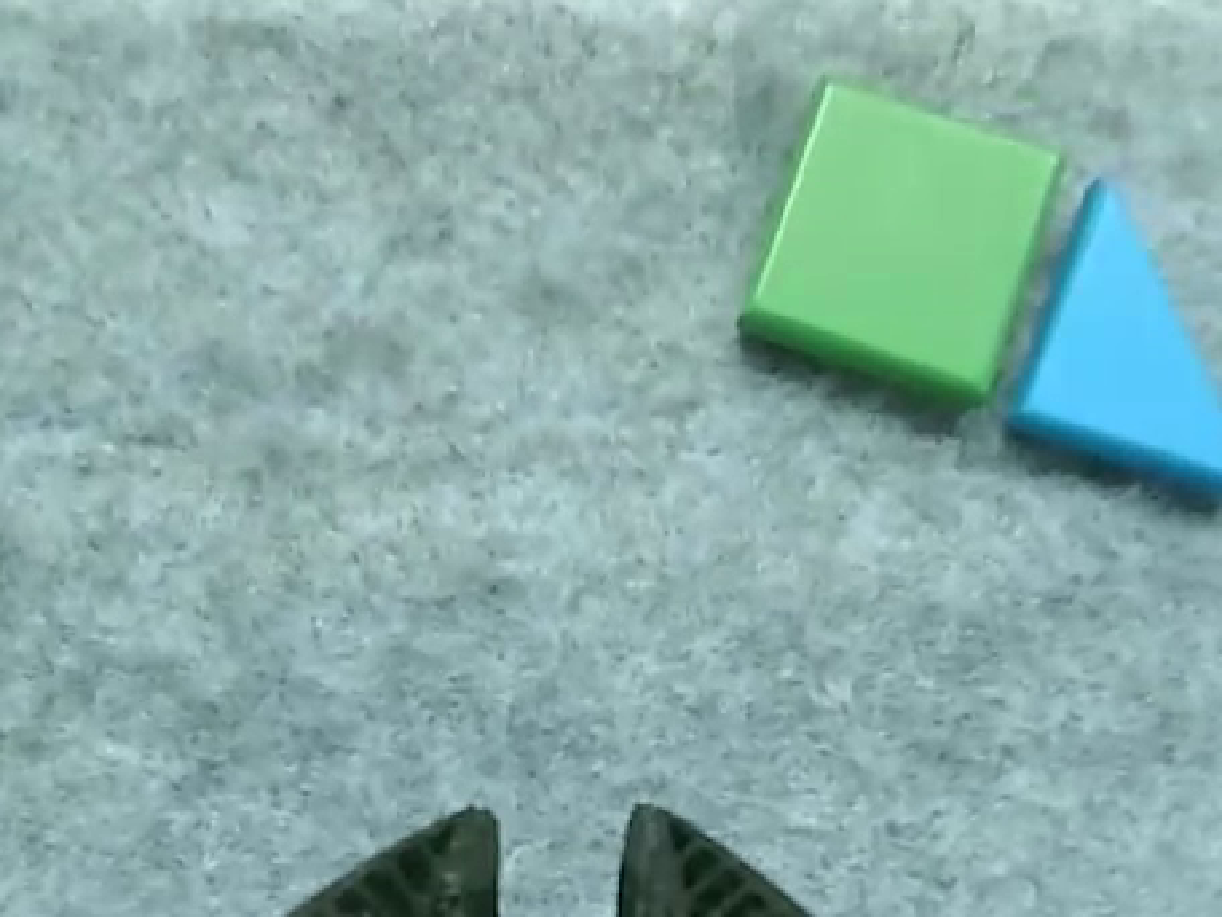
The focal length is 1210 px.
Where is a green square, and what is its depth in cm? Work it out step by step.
Location: (912, 213)
Endpoints: (860, 369), (942, 120)
Size in pixels = √((942 − 860)² + (369 − 120)²) = 262 px
True size ≈ 3.6 cm
Depth = focal length × true size ÷ size in pixels = 1210 × 3.6 ÷ 262 = 16.6 cm
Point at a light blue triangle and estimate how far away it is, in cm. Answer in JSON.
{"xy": [1121, 390], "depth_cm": 16.7}
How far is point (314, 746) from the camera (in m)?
0.17
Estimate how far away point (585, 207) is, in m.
0.17
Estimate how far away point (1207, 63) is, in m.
0.17
